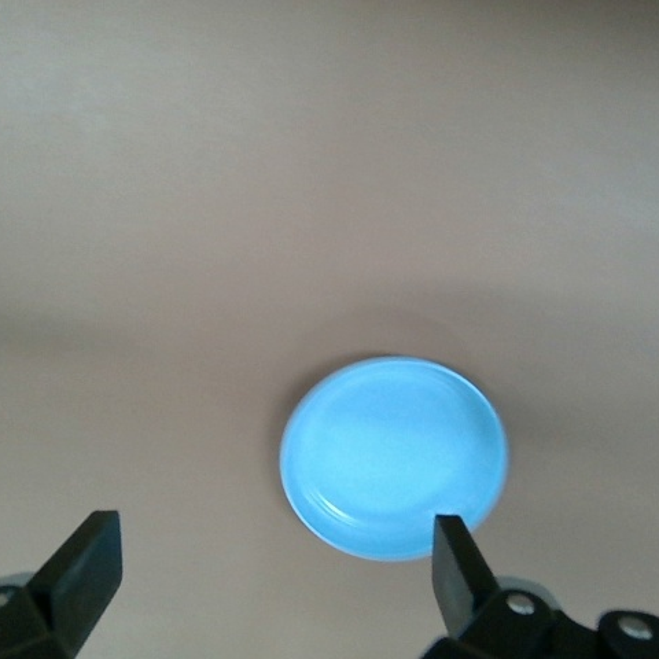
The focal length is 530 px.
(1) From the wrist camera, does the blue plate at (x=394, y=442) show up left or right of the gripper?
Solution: right
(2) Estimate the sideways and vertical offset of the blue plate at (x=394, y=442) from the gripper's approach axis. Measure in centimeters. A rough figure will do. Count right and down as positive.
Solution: (8, 8)
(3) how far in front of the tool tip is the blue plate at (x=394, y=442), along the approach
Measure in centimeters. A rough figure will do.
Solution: 31
